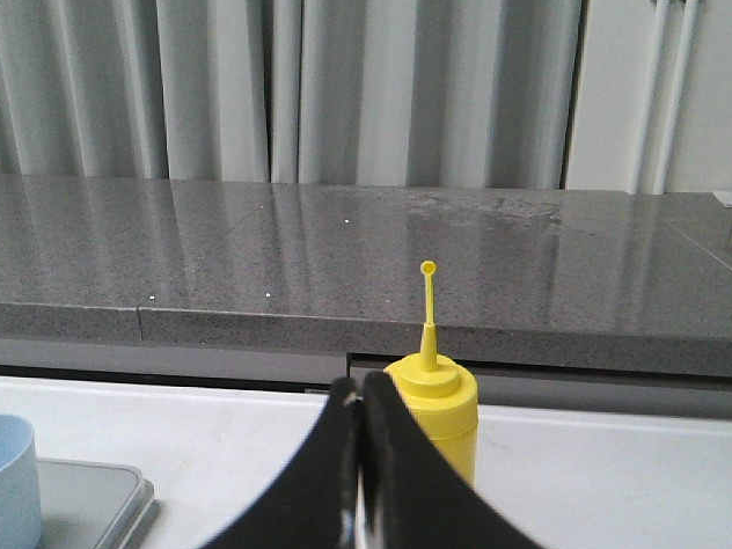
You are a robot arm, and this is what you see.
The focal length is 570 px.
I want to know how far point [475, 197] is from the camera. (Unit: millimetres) 1013
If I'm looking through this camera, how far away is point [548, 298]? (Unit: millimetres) 608
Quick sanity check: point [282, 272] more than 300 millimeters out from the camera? Yes.
